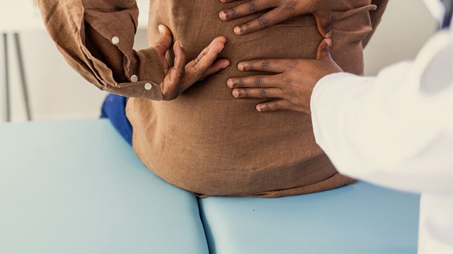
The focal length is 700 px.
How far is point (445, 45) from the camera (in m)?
0.863
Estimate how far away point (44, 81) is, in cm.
260.0
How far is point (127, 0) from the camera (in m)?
1.167
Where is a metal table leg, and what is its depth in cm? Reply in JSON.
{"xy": [22, 76], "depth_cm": 244.0}
